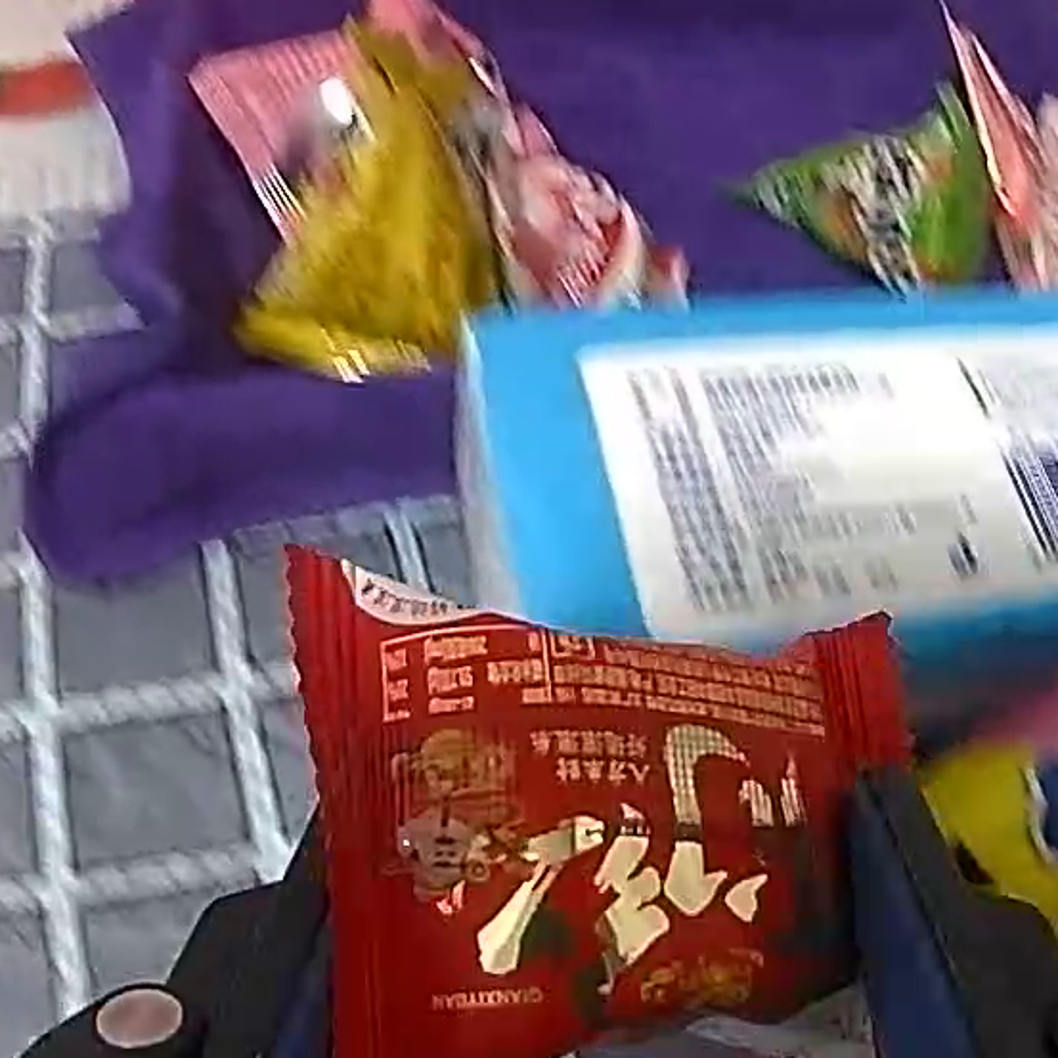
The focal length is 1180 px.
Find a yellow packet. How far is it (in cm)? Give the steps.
Pixel: (379, 266)
Endpoints: (308, 187), (496, 258)
Apparent size = √((496 − 308)² + (258 − 187)²) = 201 px
Actual size ≈ 4.8 cm
Distance = focal length × actual size ÷ apparent size = 1180 × 4.8 ÷ 201 = 28.2 cm
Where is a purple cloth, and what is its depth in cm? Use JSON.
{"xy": [678, 77], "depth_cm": 39.0}
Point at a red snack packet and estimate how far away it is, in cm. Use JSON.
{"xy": [571, 837], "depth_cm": 10.1}
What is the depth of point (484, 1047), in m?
0.094
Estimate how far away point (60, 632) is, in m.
0.233
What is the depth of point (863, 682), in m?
0.124
